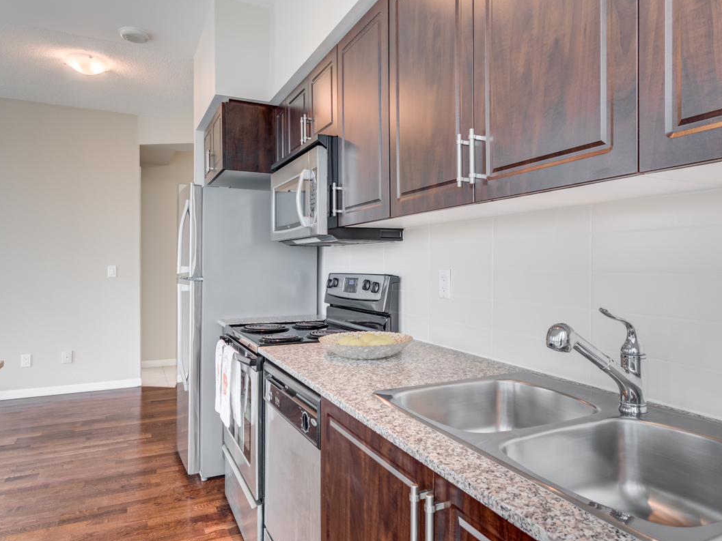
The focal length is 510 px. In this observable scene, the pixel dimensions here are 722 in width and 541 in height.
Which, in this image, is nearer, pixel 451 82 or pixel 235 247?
pixel 451 82

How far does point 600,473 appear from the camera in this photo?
105 centimetres

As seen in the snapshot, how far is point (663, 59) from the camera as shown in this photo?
80 centimetres

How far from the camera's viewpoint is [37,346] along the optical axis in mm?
4763

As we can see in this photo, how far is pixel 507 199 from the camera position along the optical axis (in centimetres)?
120

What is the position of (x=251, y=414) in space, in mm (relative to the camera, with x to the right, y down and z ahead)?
(-425, 564, 2039)

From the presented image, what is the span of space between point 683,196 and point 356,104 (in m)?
1.16

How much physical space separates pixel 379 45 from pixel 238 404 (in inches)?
60.9

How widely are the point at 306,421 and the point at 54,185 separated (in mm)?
4373

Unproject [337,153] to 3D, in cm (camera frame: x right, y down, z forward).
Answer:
(-9, -47, 206)

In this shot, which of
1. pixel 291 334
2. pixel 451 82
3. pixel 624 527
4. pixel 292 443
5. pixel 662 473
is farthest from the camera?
pixel 291 334

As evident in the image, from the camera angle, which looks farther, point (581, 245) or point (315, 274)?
point (315, 274)

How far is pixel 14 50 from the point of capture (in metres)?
3.62

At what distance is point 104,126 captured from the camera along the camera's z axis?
4.97m

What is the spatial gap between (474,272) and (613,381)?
2.00ft

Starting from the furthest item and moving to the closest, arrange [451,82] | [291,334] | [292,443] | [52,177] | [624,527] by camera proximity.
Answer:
[52,177], [291,334], [292,443], [451,82], [624,527]

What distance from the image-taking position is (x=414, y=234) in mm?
2140

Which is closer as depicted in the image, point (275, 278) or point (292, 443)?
point (292, 443)

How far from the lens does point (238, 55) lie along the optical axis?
2972 mm

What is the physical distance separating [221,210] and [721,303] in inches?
95.1

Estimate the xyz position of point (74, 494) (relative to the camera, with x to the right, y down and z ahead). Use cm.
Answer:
(-151, 118, 278)

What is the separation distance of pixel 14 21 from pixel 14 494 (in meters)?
2.75

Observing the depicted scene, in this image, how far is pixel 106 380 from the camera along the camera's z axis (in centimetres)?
502
